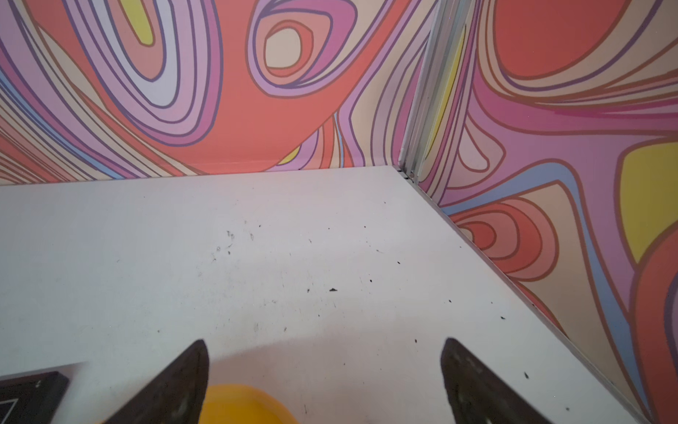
**Question:** How far from the camera would you say pixel (221, 377) is? [inches] Tell me briefly.
**Answer:** Approximately 7.1 inches.

**Question:** Quick sanity check: pixel (514, 325) more than 5 inches out from the camera? (Y/N)
**Answer:** Y

**Question:** Which one is closer up, pixel (445, 361) or pixel (200, 270)? Answer in a sentence.
**Answer:** Pixel (445, 361) is in front.

**Question:** I'd like the distance from the camera to pixel (423, 405). [inches] Tell me briefly.
**Answer:** Looks like 7.3 inches.

